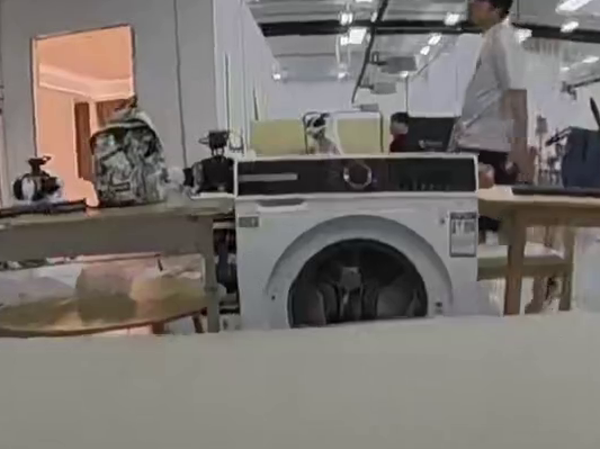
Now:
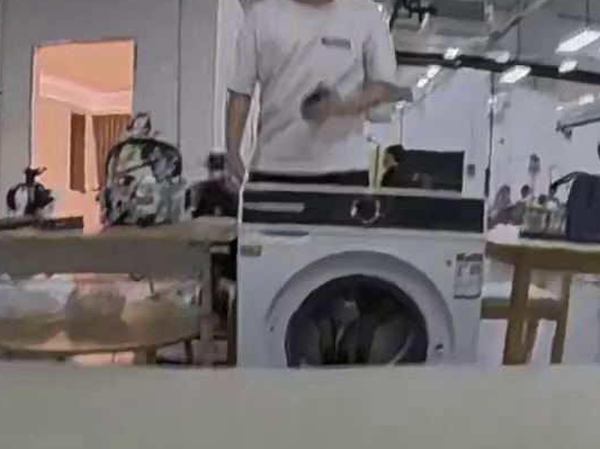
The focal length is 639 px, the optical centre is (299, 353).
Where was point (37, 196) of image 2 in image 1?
[43, 184]
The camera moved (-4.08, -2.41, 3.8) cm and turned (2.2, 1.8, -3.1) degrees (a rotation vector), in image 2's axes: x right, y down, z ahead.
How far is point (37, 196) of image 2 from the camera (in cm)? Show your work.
In image 1: (43, 184)
Lens distortion: too large to triangulate
Depth ≈ 361.5 cm
